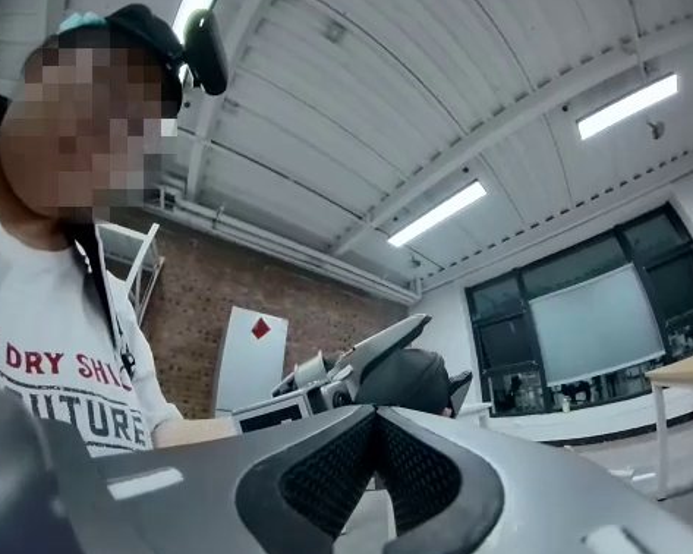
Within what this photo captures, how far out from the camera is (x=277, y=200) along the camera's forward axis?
2.676 m

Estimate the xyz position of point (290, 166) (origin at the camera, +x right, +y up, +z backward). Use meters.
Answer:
(-0.612, 1.181, -2.263)

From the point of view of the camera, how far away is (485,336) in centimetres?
315.1

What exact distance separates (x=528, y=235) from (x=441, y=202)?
1781 mm

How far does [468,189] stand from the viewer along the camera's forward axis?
1.896 metres

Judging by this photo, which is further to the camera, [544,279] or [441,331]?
[441,331]

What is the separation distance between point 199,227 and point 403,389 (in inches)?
119.04

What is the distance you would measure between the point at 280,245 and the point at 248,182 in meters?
0.874

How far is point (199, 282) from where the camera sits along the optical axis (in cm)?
243.1

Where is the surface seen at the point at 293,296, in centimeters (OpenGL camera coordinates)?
(-74.3, -27.3, -309.9)

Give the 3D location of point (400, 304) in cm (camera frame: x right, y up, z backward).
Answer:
(110.6, -55.5, -440.6)

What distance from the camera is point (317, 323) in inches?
124.06

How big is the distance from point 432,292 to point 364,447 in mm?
4345

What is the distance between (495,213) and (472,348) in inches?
85.45

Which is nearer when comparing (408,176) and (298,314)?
(408,176)

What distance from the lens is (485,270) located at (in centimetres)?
328.6

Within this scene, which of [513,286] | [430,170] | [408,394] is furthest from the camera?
[513,286]

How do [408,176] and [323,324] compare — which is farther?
[323,324]

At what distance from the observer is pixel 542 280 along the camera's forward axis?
8.687 feet

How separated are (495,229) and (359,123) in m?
2.334

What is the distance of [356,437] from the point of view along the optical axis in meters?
0.083

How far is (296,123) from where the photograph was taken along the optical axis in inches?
73.27

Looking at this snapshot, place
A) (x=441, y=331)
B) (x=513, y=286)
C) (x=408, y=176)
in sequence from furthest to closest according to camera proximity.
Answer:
(x=441, y=331), (x=513, y=286), (x=408, y=176)
